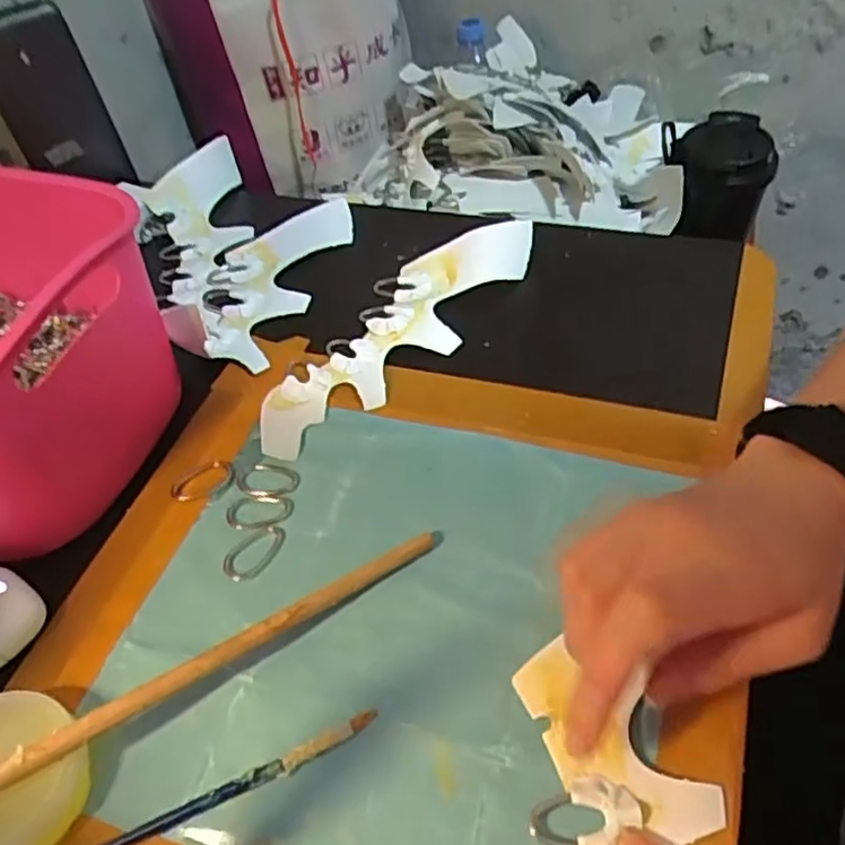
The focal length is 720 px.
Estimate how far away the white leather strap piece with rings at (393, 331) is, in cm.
46.4
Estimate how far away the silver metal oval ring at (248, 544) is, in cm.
37.2
